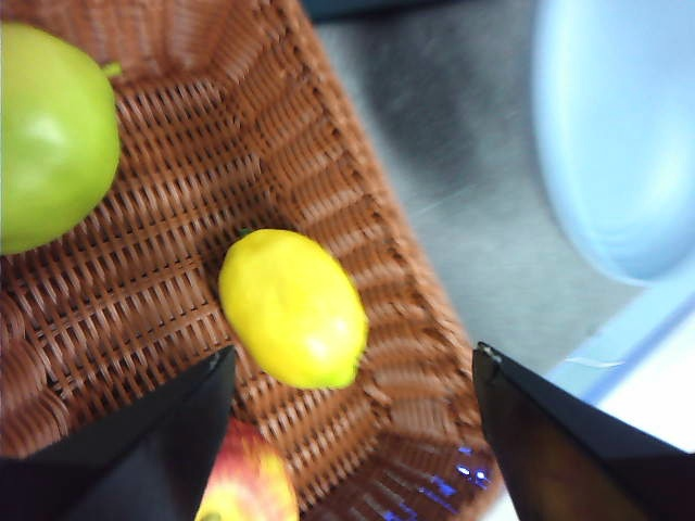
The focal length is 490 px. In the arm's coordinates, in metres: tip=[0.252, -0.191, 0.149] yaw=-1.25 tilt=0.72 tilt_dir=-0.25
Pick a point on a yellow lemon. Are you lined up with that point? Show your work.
Yellow lemon: pixel (294, 307)
Where the gripper would land if it went straight down: (271, 366)
Offset right in the image ≈ 0.006 m
Offset up in the image ≈ 0.023 m
Image right, in the arm's axes = (cos(yaw), sin(yaw)) = (cos(-1.25), sin(-1.25)) = (0.315, -0.949)
Image up, in the arm's axes = (-sin(yaw), cos(yaw)) = (0.949, 0.315)
Move = offset right × image right + offset up × image up = 0.006 × (0.315, -0.949) + 0.023 × (0.949, 0.315) = (0.024, 0.002) m
New position = tip + move = (0.252, -0.191) + (0.024, 0.002) = (0.276, -0.189) m
Length of the move = √(0.024² + 0.002²) = 0.024 m
Lined up (within 0.02 m)? 0.024 ≥ 0.02, so no
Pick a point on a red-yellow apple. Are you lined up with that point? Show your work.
Red-yellow apple: pixel (251, 478)
Where the gripper would land if it went straight down: (271, 366)
Offset right in the image ≈ -0.012 m
Offset up in the image ≈ -0.038 m
Image right, in the arm's axes = (cos(yaw), sin(yaw)) = (cos(-1.25), sin(-1.25)) = (0.315, -0.949)
Image up, in the arm's axes = (-sin(yaw), cos(yaw)) = (0.949, 0.315)
Move = offset right × image right + offset up × image up = -0.012 × (0.315, -0.949) + (-0.038) × (0.949, 0.315) = (-0.040, -0.001) m
New position = tip + move = (0.252, -0.191) + (-0.040, -0.001) = (0.212, -0.192) m
Length of the move = √((-0.040)² + (-0.001)²) = 0.040 m
Lined up (within 0.02 m)? 0.040 ≥ 0.02, so no
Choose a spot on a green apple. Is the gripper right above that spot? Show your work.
Green apple: pixel (49, 135)
Where the gripper would land if it went straight down: (271, 366)
Offset right in the image ≈ -0.086 m
Offset up in the image ≈ 0.075 m
Image right, in the arm's axes = (cos(yaw), sin(yaw)) = (cos(-1.25), sin(-1.25)) = (0.315, -0.949)
Image up, in the arm's axes = (-sin(yaw), cos(yaw)) = (0.949, 0.315)
Move = offset right × image right + offset up × image up = -0.086 × (0.315, -0.949) + 0.075 × (0.949, 0.315) = (0.044, 0.105) m
New position = tip + move = (0.252, -0.191) + (0.044, 0.105) = (0.296, -0.086) m
Length of the move = √(0.044² + 0.105²) = 0.114 m
Lined up (within 0.02 m)? 0.114 ≥ 0.02, so no
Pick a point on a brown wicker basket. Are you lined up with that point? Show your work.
Brown wicker basket: pixel (175, 163)
Where the gripper would land if it went straight down: (271, 366)
Offset right in the image ≈ -0.042 m
Offset up in the image ≈ 0.099 m
Image right, in the arm's axes = (cos(yaw), sin(yaw)) = (cos(-1.25), sin(-1.25)) = (0.315, -0.949)
Image up, in the arm's axes = (-sin(yaw), cos(yaw)) = (0.949, 0.315)
Move = offset right × image right + offset up × image up = -0.042 × (0.315, -0.949) + 0.099 × (0.949, 0.315) = (0.081, 0.071) m
New position = tip + move = (0.252, -0.191) + (0.081, 0.071) = (0.333, -0.120) m
Length of the move = √(0.081² + 0.071²) = 0.108 m
Lined up (within 0.02 m)? 0.108 ≥ 0.02, so no
